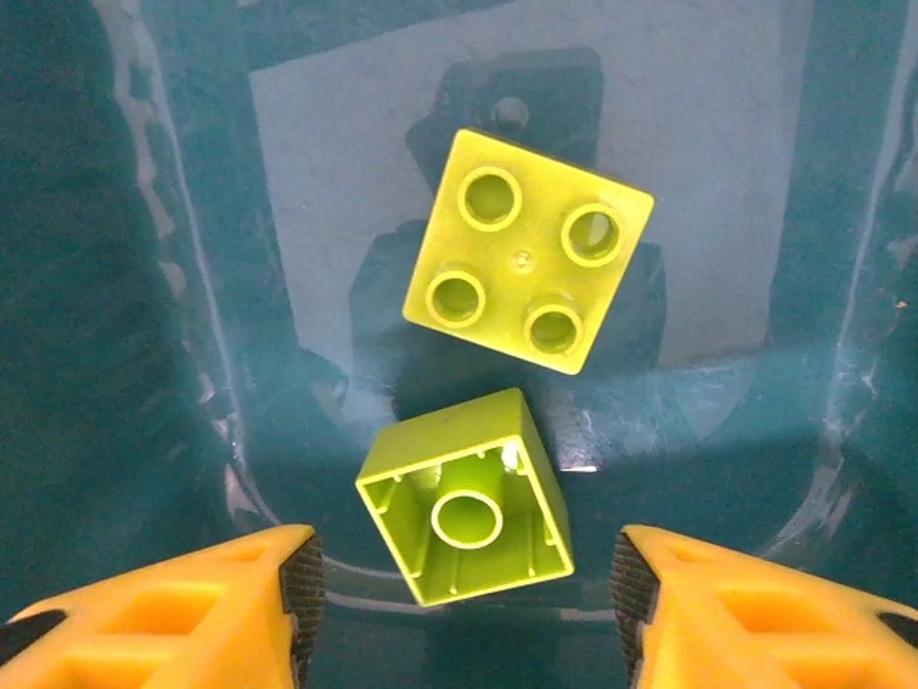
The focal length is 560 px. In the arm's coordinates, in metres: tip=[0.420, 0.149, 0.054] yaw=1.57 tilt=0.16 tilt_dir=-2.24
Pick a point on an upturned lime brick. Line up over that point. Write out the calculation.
Upturned lime brick: at (466, 495)
Going straight down, the gripper lands at: (474, 510)
Gap right in the image: about -0.003 m
Gap up in the image: about -0.003 m
Image right, in the arm's axes = (cos(yaw), sin(yaw)) = (cos(1.57), sin(1.57)) = (0.001, 1.000)
Image up, in the arm's axes = (-sin(yaw), cos(yaw)) = (-1.000, 0.001)
Move = gap right * image right + gap up * image up = -0.003 * (0.001, 1.000) + (-0.003) * (-1.000, 0.001) = (0.003, -0.003) m
New position = tip + move = (0.420, 0.149) + (0.003, -0.003) = (0.423, 0.146) m
Distance to move = sqrt(0.003^2 + (-0.003)^2) = 0.004 m
Lined up before moving (within 0.02 m)? 0.004 < 0.02, so yes
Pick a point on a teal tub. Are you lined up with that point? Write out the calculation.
Teal tub: at (116, 287)
Going straight down, the gripper lands at: (474, 510)
Gap right in the image: about -0.065 m
Gap up in the image: about 0.040 m
Image right, in the arm's axes = (cos(yaw), sin(yaw)) = (cos(1.57), sin(1.57)) = (0.001, 1.000)
Image up, in the arm's axes = (-sin(yaw), cos(yaw)) = (-1.000, 0.001)
Move = gap right * image right + gap up * image up = -0.065 * (0.001, 1.000) + 0.040 * (-1.000, 0.001) = (-0.040, -0.065) m
New position = tip + move = (0.420, 0.149) + (-0.040, -0.065) = (0.380, 0.084) m
Distance to move = sqrt((-0.040)^2 + (-0.065)^2) = 0.076 m
Lined up (within 0.02 m)? 0.076 >= 0.02, so no
